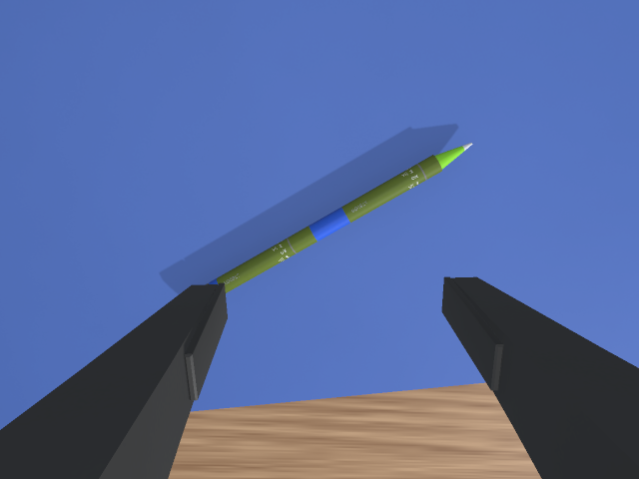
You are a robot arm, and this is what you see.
Prompt: What's the spatial distance between the pen at (338, 219) and the point at (569, 24)?
Response: 11 centimeters.

Prompt: dist the point at (7, 265) to the point at (463, 22)?
Response: 19 centimeters.

Prompt: is the point at (56, 22) behind the point at (15, 302) depth-wise
Response: No.

Prompt: Can you estimate how far the point at (56, 22) is from the point at (264, 103)?
Response: 7 centimeters.

Prompt: Estimate, in the real 3D scene, the distance from the point at (490, 53) to the point at (15, 302).
Response: 20 centimeters.

Prompt: From the camera, how far is the pen at (338, 219)?
Response: 17 centimeters.

Prompt: How far away does the point at (463, 22) sit from the point where this was shot?
Response: 16 centimeters.

